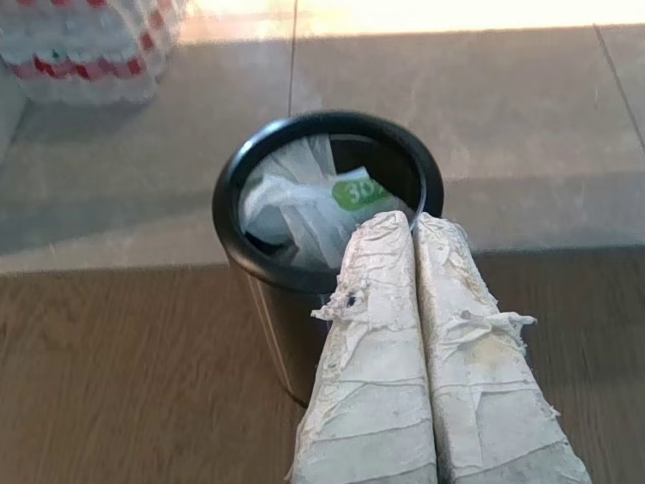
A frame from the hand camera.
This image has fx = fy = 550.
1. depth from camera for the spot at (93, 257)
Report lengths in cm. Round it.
91 cm
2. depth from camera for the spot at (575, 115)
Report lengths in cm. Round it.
99 cm
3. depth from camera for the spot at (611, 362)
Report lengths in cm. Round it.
73 cm
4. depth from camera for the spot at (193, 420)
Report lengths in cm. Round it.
75 cm
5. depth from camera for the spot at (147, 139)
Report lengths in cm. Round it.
105 cm
